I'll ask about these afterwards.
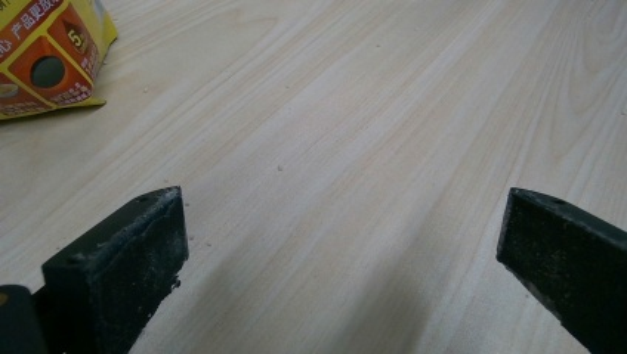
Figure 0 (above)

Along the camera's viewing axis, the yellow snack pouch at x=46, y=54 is 112 mm out.
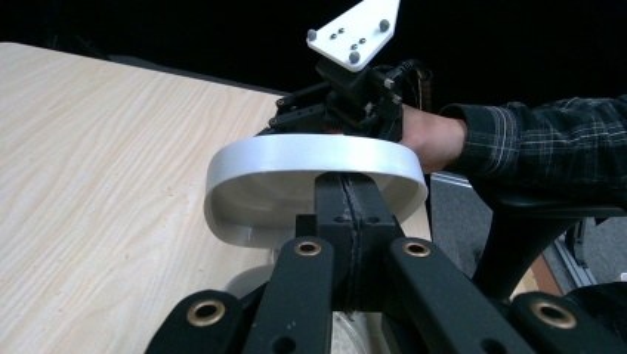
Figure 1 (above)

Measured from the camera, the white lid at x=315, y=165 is 109 mm away.
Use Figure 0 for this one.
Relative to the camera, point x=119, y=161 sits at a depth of 133 mm.
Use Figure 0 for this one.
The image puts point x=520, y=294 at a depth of 120 mm.
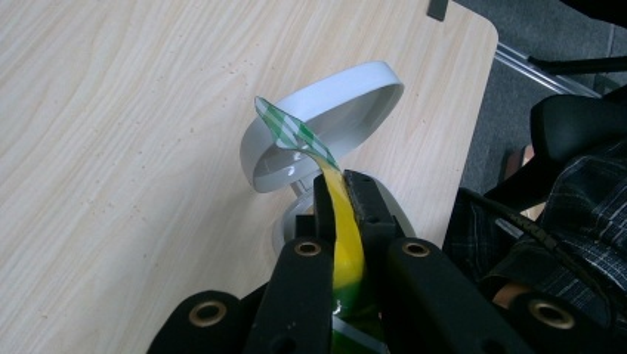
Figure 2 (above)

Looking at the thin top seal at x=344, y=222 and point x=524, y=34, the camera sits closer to the thin top seal at x=344, y=222.
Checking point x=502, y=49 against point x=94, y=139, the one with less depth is point x=94, y=139.
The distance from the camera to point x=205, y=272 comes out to 256 mm.
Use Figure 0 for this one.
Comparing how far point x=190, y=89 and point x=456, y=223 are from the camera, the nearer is point x=456, y=223.
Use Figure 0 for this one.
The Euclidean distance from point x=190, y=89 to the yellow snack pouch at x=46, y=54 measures 56 mm.
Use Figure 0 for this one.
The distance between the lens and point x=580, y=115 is 173 mm.
